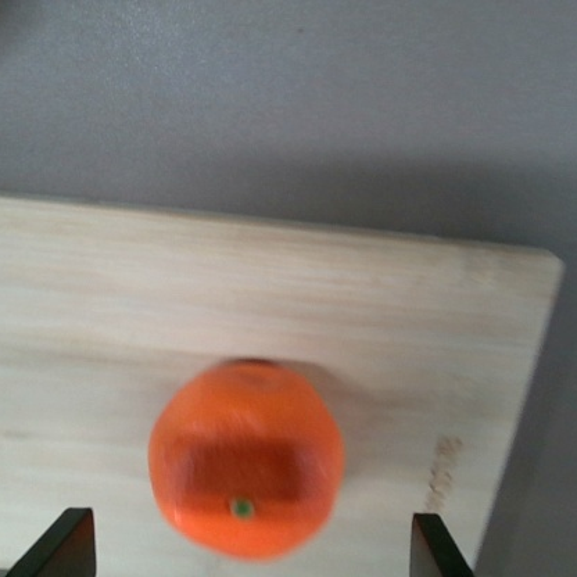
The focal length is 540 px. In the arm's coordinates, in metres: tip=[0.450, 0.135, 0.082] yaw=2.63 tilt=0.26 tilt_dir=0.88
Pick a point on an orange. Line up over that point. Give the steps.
Orange: at (247, 451)
Where the gripper would land: (261, 492)
Error right in the image ≈ -0.005 m
Error up in the image ≈ 0.015 m
Image right, in the arm's axes = (cos(yaw), sin(yaw)) = (cos(2.63), sin(2.63)) = (-0.872, 0.490)
Image up, in the arm's axes = (-sin(yaw), cos(yaw)) = (-0.490, -0.872)
Move = error right × image right + error up × image up = -0.005 × (-0.872, 0.490) + 0.015 × (-0.490, -0.872) = (-0.003, -0.016) m
Target = tip + move = (0.450, 0.135) + (-0.003, -0.016) = (0.447, 0.119) m
Length of the move = √((-0.003)² + (-0.016)²) = 0.016 m
Already lined up (within 0.02 m)? 0.016 < 0.02, so yes
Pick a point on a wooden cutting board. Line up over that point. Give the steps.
Wooden cutting board: at (65, 315)
Where the gripper would land: (261, 492)
Error right in the image ≈ -0.085 m
Error up in the image ≈ 0.049 m
Image right, in the arm's axes = (cos(yaw), sin(yaw)) = (cos(2.63), sin(2.63)) = (-0.872, 0.490)
Image up, in the arm's axes = (-sin(yaw), cos(yaw)) = (-0.490, -0.872)
Move = error right × image right + error up × image up = -0.085 × (-0.872, 0.490) + 0.049 × (-0.490, -0.872) = (0.050, -0.084) m
Target = tip + move = (0.450, 0.135) + (0.050, -0.084) = (0.500, 0.051) m
Length of the move = √(0.050² + (-0.084)²) = 0.098 m
Already lined up (within 0.02 m)? 0.098 ≥ 0.02, so no
